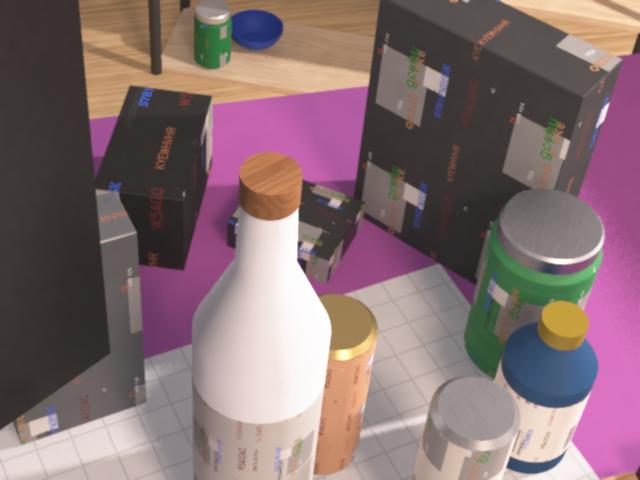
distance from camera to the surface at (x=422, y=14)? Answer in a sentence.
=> The depth is 794 mm.
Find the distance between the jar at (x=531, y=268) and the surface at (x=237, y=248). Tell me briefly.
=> Around 259 mm, point to point.
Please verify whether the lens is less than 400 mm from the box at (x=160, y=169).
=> no
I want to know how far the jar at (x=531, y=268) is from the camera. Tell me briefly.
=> Somewhere near 757 mm.
